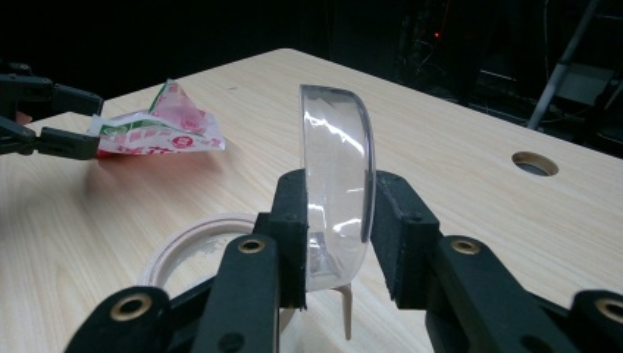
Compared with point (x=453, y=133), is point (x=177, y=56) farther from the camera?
Yes

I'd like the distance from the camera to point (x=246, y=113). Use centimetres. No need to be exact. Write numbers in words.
Forty-eight centimetres

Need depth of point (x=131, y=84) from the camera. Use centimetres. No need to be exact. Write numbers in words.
One hundred five centimetres

